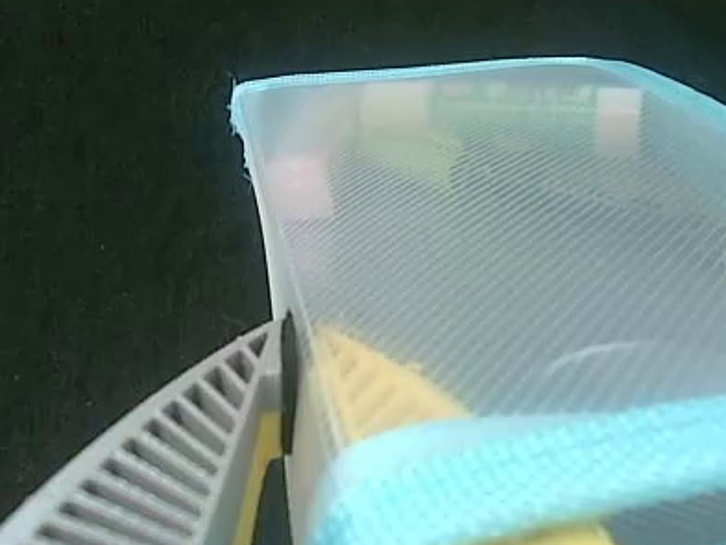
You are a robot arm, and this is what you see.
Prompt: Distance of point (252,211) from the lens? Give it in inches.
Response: 10.7 in

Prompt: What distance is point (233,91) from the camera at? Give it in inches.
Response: 10.9 in

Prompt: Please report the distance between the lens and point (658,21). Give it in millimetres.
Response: 288 mm

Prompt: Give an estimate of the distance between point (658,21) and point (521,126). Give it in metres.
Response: 0.074 m

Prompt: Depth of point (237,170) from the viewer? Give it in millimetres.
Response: 274 mm

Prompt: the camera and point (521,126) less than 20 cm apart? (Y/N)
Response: N

